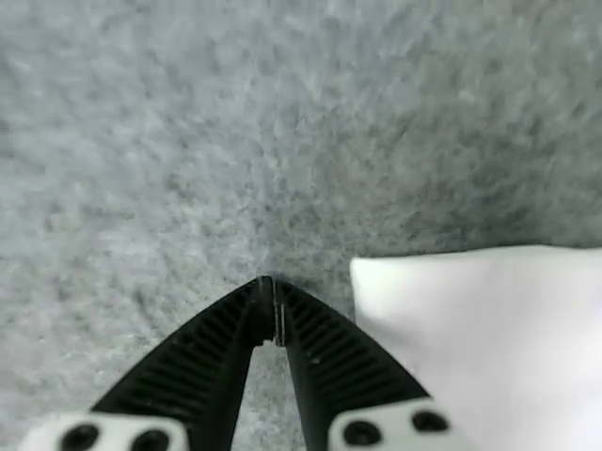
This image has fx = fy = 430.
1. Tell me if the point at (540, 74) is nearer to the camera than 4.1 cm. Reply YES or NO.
NO.
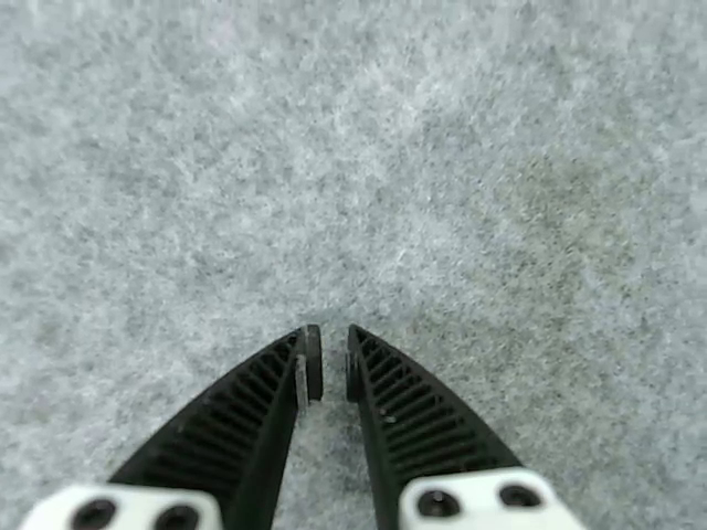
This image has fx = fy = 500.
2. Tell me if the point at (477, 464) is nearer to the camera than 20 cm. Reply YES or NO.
YES.
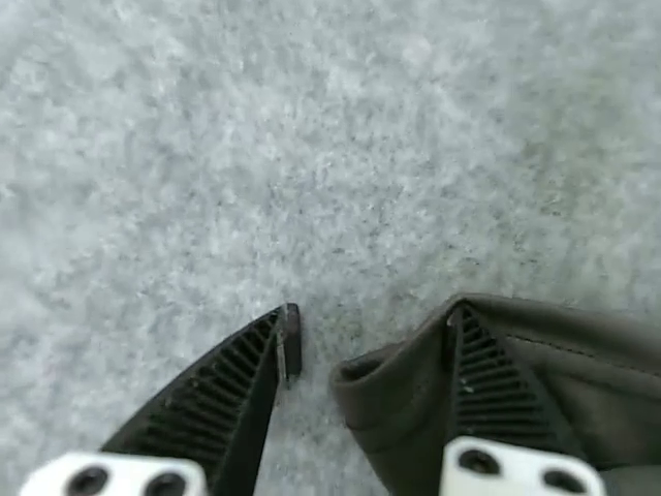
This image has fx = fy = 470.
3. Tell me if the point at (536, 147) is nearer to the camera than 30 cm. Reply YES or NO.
YES.
